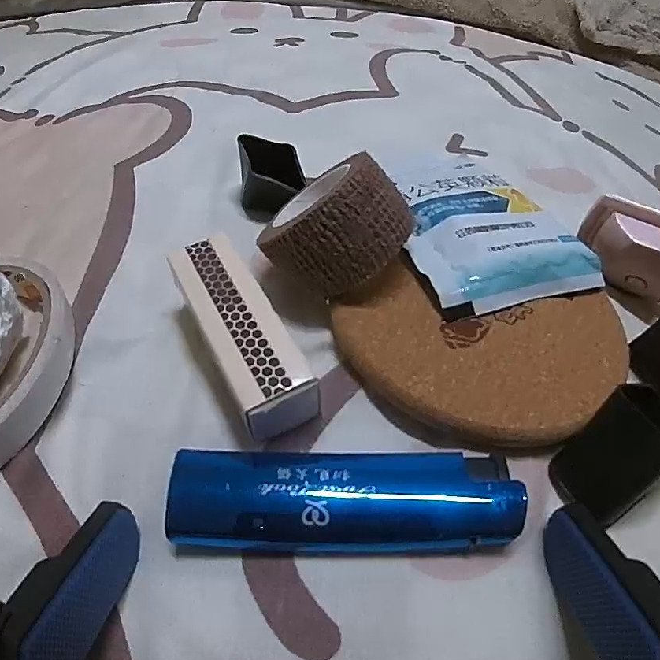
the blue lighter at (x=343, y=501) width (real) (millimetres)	22
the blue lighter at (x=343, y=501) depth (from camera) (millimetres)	96
